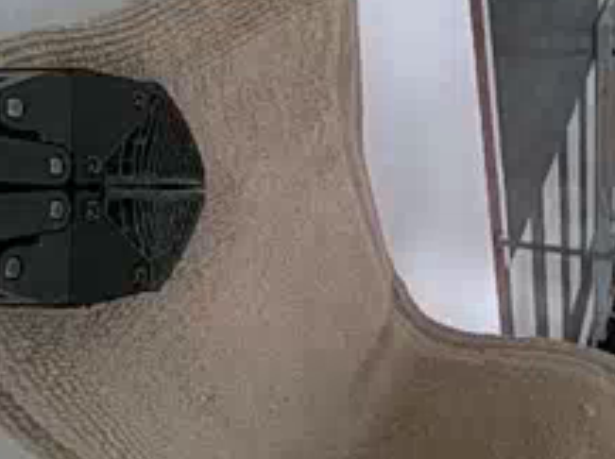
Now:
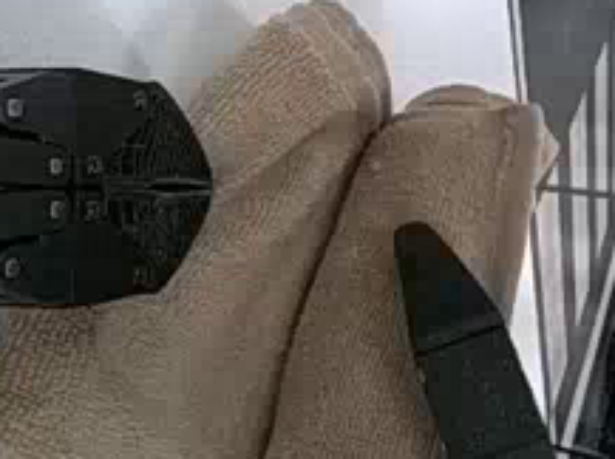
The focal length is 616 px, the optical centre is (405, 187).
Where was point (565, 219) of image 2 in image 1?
[539, 275]
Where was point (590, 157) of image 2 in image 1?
[563, 213]
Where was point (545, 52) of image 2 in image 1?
[519, 110]
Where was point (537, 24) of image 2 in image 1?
[511, 83]
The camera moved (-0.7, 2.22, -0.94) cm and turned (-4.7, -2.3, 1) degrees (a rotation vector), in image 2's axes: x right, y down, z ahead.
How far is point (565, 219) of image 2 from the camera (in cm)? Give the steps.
Same point in image 1: (539, 275)
Lens distortion: small
Corrected for the turn = (539, 275) rotated by (4.7, 2.3, -1) degrees = (565, 222)
Parallax in y = 222 − 219 = 3 px, too small to triangulate
Estimated depth ≈ 420.4 cm
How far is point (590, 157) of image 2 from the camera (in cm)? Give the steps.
Same point in image 1: (563, 213)
Lens distortion: small
Corrected for the turn = (563, 213) rotated by (4.7, 2.3, -1) degrees = (590, 159)
Parallax in y = 159 − 157 = 2 px, too small to triangulate
Estimated depth ≈ 480.8 cm
